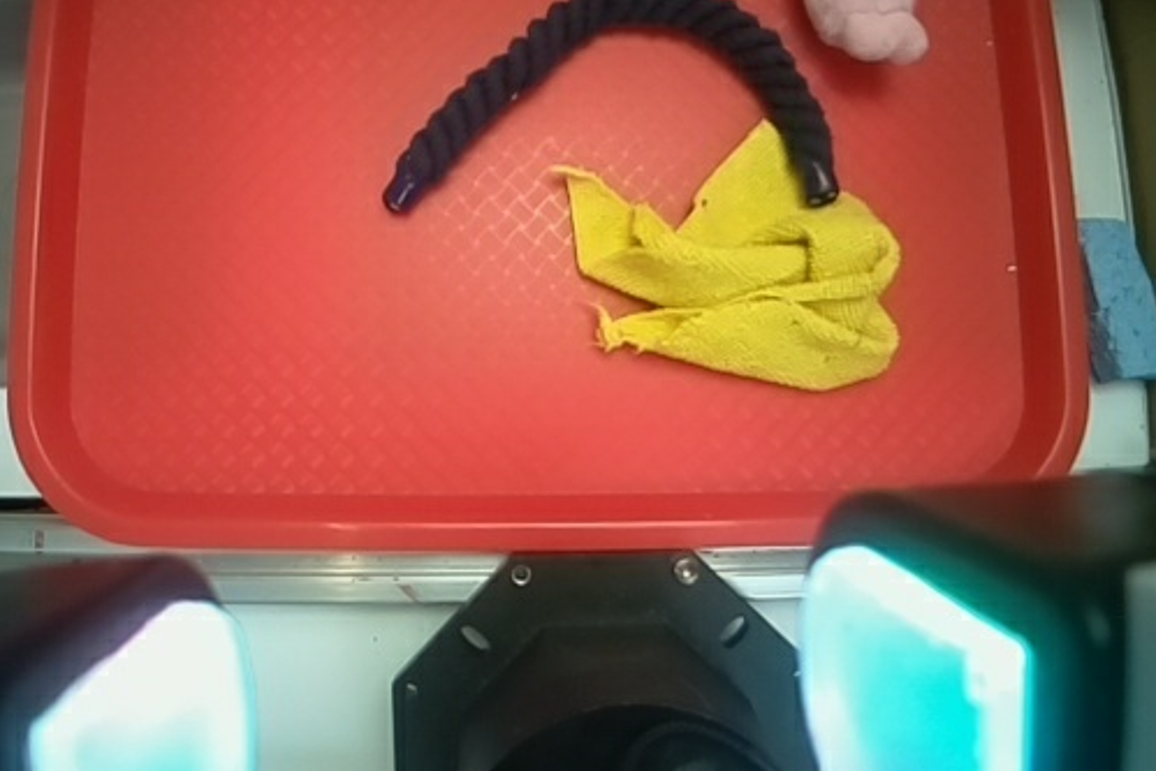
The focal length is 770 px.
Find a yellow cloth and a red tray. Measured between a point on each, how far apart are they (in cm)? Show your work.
Yellow cloth: pixel (761, 265), depth ≈ 27.4 cm
Red tray: pixel (246, 373), depth ≈ 29.6 cm
Gap across the image ≈ 19.8 cm
Depth gap = 29.6 - 27.4 = 2.2 cm
Straight-line distance = √(gap across the image² + depth gap²) = √(19.8² + 2.2²) = 19.9 cm
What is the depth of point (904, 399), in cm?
30.0
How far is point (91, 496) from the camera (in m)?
0.280
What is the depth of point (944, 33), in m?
0.314
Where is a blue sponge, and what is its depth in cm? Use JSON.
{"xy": [1122, 297], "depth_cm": 29.7}
